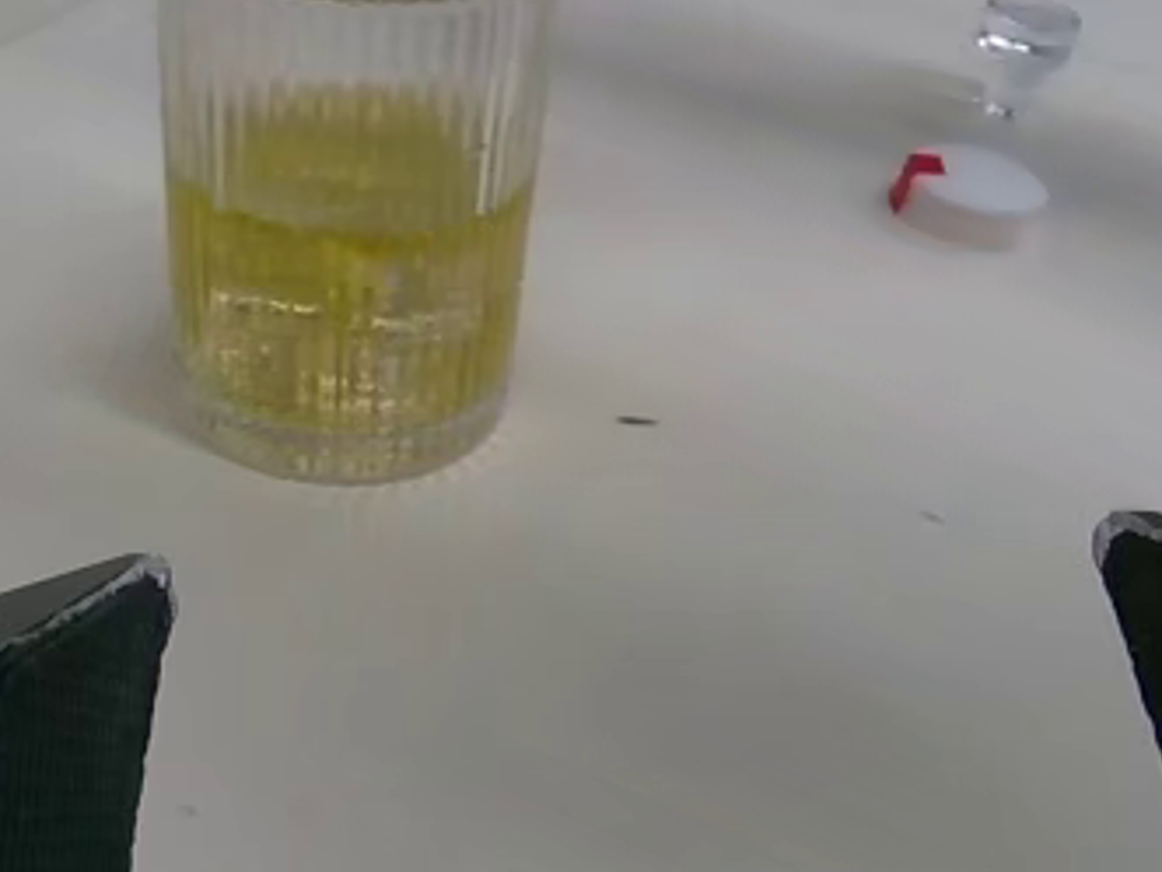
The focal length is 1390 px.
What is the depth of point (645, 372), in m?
0.302
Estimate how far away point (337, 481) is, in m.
0.263
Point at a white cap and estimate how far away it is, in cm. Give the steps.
Pixel: (967, 194)
Edges: (902, 174), (1037, 212)
Apparent size = √((1037 − 902)² + (212 − 174)²) = 140 px
Physical size ≈ 3.6 cm
Depth = focal length × physical size ÷ apparent size = 1390 × 3.6 ÷ 140 = 35.7 cm
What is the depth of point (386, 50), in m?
0.218
